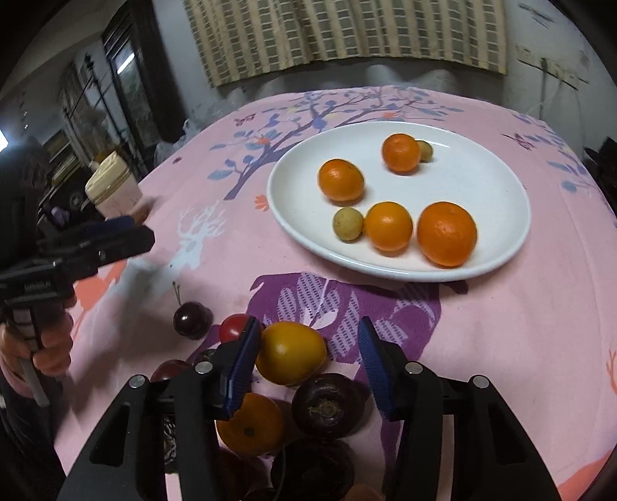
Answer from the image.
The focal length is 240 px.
Depth estimate for pixel <250, 157>, please. Answer in mm. Roughly is fine. -> The camera is 342 millimeters from pixel <250, 157>.
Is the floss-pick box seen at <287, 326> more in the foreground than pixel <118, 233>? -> I can't spot any floss-pick box.
In this image, is the mandarin seen at <446, 235> over 300 millimeters away from the camera? -> no
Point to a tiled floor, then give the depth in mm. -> This image doesn't seem to have a tiled floor in it.
For my depth test, please say which of pixel <408, 71> and pixel <146, 162> is the farther object. -> Pixel <146, 162> is the more distant one.
Give a pixel on a small tan fruit, and its distance along the optical axis in mm. -> <348, 223>, 171 millimeters
Am I right that the white plate seen at <512, 235> is closer to the camera than pixel <392, 414>, or not? -> no
